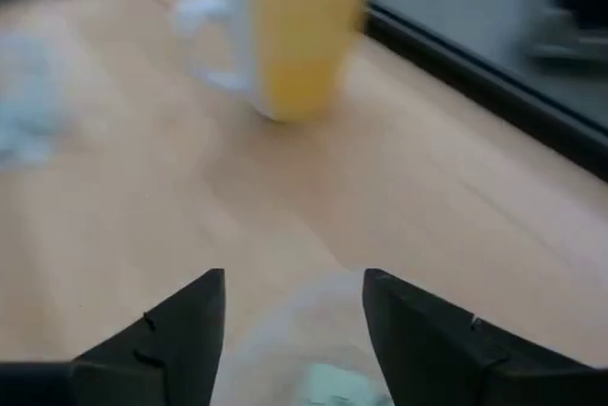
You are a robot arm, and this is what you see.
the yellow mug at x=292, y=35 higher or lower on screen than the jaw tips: higher
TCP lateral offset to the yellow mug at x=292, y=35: 10 mm right
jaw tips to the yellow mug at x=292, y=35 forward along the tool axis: 136 mm
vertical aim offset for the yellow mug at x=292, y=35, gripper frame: 74 mm up
